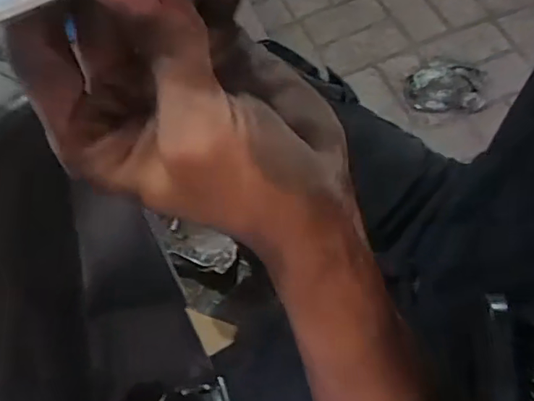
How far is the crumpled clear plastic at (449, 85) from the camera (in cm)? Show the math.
Endpoints: (403, 85), (481, 85)
Physical size ≈ 18.0 cm
Size in the image = 481 − 403 = 78 px
Focal length ≈ 500 px
Depth = focal length × physical size / size in the image = 500 × 18.0 / 78 = 115.4 cm
